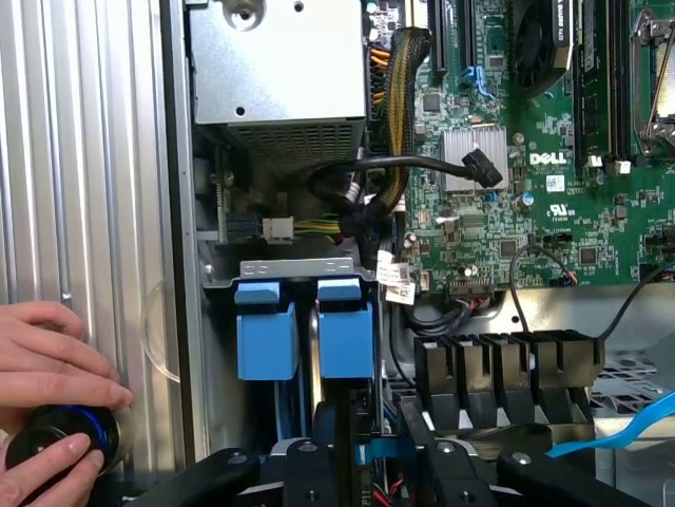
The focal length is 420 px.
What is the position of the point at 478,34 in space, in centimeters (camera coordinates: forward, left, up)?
(29.5, -10.2, 16.1)

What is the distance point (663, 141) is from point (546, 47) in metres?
0.124

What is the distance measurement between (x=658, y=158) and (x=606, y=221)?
5.8 centimetres

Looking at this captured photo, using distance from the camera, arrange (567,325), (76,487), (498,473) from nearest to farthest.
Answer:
(498,473)
(76,487)
(567,325)

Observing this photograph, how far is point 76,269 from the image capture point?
1.073 ft

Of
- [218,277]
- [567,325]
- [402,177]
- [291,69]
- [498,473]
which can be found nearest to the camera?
[498,473]

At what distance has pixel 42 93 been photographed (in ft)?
1.058

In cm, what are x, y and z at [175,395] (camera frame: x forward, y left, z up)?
(33.0, 12.9, -11.0)

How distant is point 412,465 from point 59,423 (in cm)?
27.9

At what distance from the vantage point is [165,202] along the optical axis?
32.6 cm

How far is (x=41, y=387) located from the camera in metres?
0.261

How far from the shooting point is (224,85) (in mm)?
152

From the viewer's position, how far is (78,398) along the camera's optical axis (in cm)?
27.6

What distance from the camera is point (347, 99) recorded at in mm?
152

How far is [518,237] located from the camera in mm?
301

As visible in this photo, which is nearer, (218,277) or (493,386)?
(218,277)

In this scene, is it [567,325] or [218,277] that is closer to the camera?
[218,277]

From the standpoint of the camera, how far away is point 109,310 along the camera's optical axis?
328 mm

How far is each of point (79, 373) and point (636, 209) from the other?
0.416 metres

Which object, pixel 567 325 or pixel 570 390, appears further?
pixel 567 325

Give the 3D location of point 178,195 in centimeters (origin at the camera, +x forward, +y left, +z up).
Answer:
(14.9, 5.7, 2.3)

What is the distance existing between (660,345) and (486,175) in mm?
161

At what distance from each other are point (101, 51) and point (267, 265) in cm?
27.7
